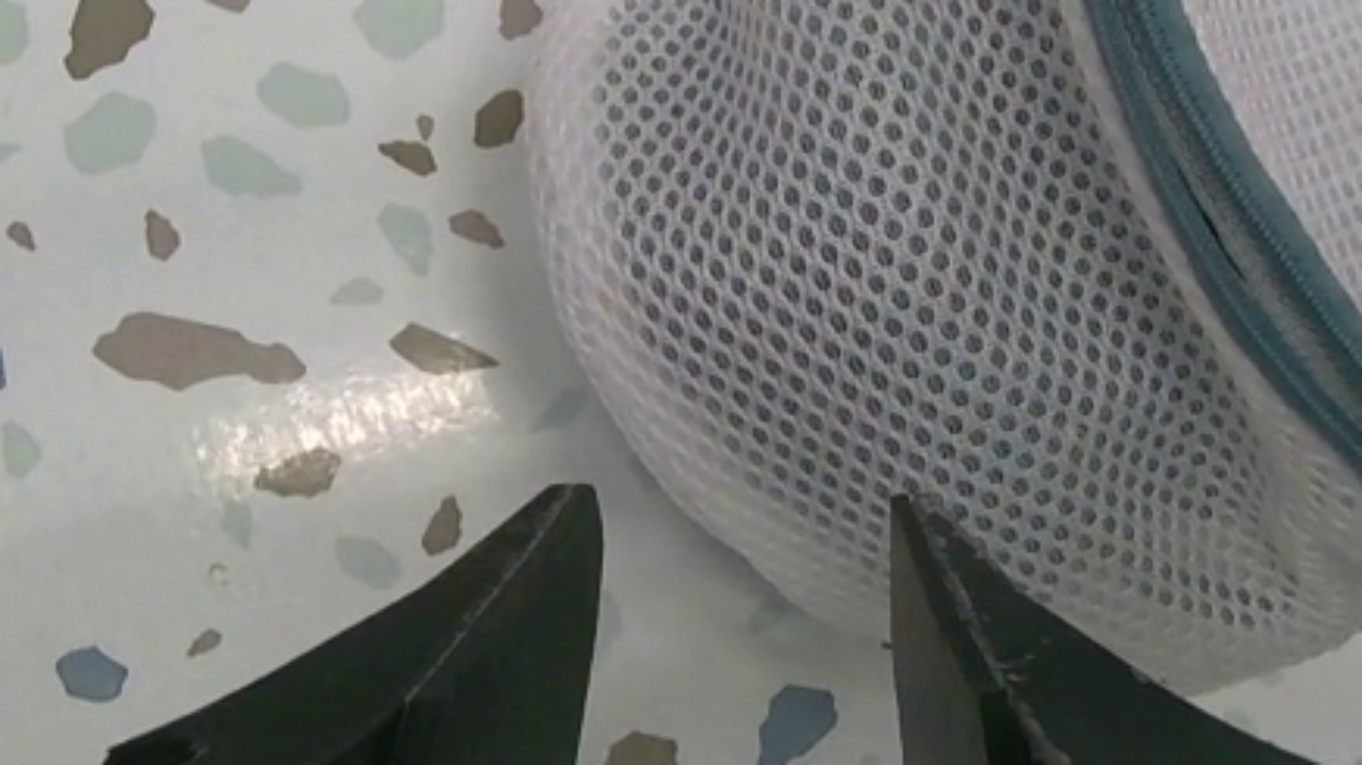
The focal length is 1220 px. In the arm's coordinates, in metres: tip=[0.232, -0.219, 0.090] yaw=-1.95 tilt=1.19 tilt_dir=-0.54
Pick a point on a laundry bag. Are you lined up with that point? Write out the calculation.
Laundry bag: pixel (1023, 160)
Going straight down, the gripper lands at: (593, 590)
Gap right in the image ~ 0.035 m
Gap up in the image ~ 0.050 m
Image right, in the arm's axes = (cos(yaw), sin(yaw)) = (cos(-1.95), sin(-1.95)) = (-0.370, -0.929)
Image up, in the arm's axes = (-sin(yaw), cos(yaw)) = (0.929, -0.370)
Move = gap right * image right + gap up * image up = 0.035 * (-0.370, -0.929) + 0.050 * (0.929, -0.370) = (0.034, -0.051) m
New position = tip + move = (0.232, -0.219) + (0.034, -0.051) = (0.266, -0.270) m
Distance to move = sqrt(0.034**2 + (-0.051)**2) = 0.061 m
Lined up (within 0.02 m)? 0.061 >= 0.02, so no
